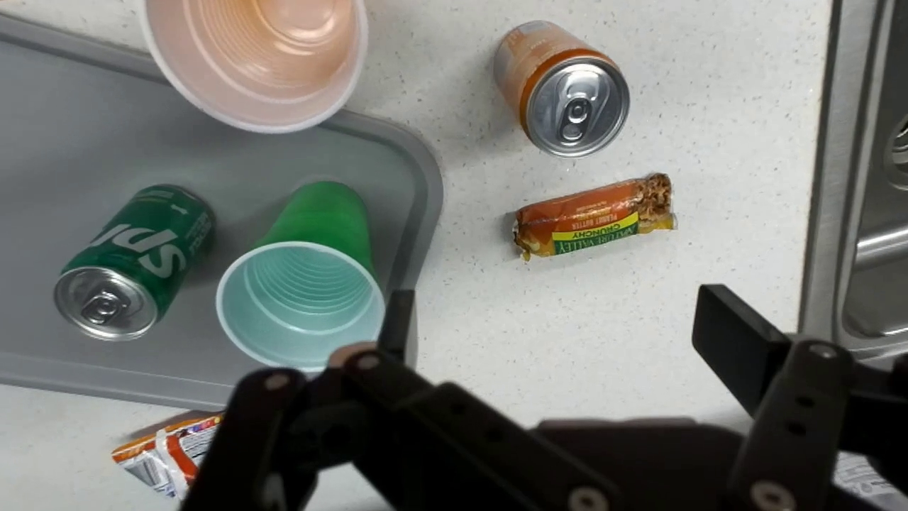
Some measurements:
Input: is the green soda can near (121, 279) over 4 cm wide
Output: Yes.
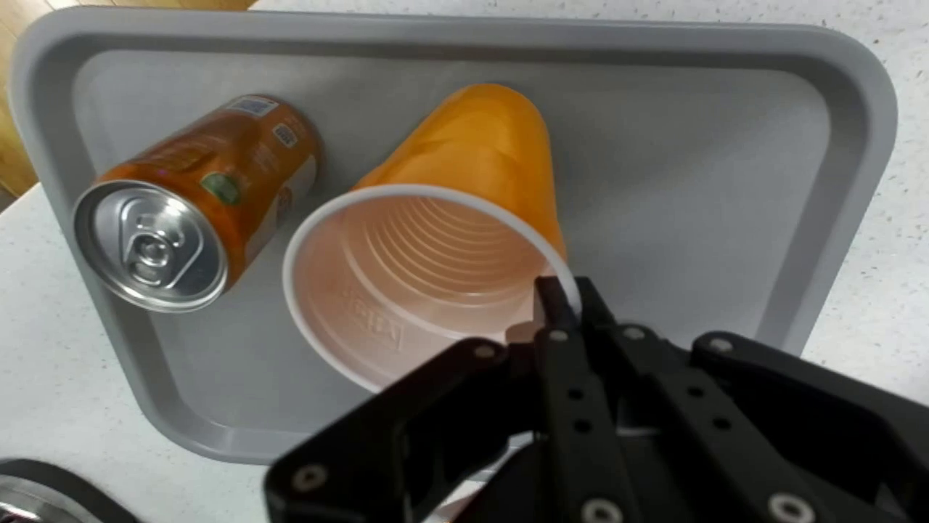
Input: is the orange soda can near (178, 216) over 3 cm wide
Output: Yes.
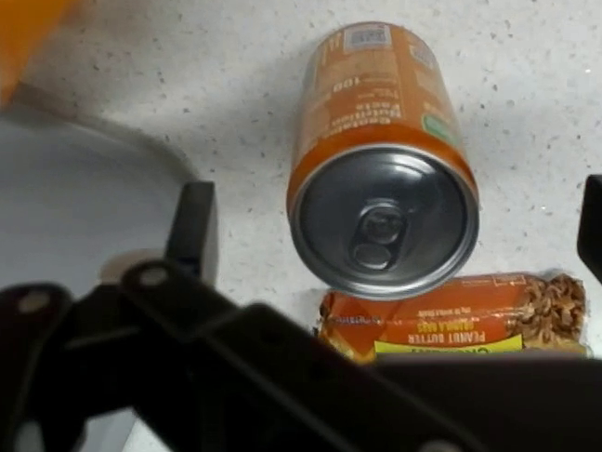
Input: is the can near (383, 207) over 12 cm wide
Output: No.
